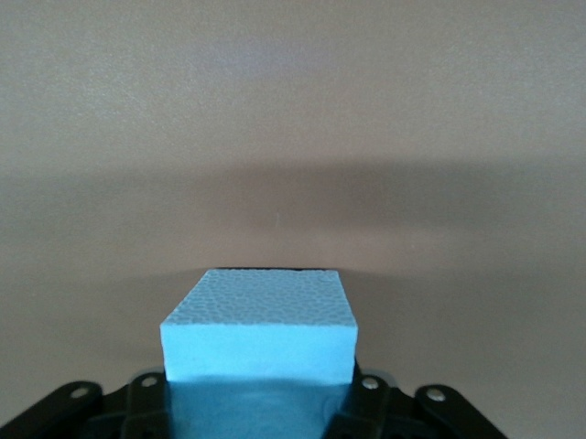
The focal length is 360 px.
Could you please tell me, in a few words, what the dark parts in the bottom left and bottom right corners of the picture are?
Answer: Black gripper parts
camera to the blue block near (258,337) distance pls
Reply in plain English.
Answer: The blue block near (258,337) sits about 10.8 cm away.
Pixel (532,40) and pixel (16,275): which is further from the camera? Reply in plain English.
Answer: Pixel (16,275), I'd say.
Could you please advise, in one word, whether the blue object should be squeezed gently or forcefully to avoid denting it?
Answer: Gently
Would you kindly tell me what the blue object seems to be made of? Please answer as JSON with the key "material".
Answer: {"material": "foam"}
